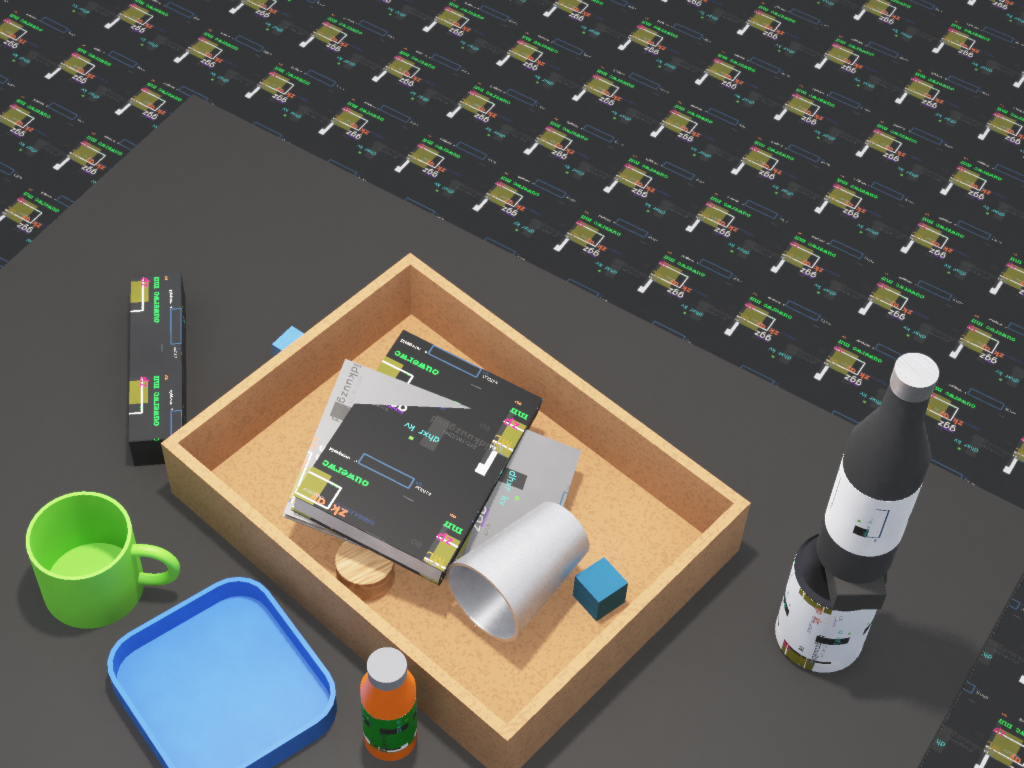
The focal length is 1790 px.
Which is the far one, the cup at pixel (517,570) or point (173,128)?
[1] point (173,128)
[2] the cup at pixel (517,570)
1
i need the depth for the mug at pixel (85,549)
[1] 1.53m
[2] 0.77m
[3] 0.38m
1
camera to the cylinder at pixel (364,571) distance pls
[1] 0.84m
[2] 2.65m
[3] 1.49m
3
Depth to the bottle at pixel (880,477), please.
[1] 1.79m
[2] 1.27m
2
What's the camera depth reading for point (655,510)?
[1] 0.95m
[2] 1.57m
2
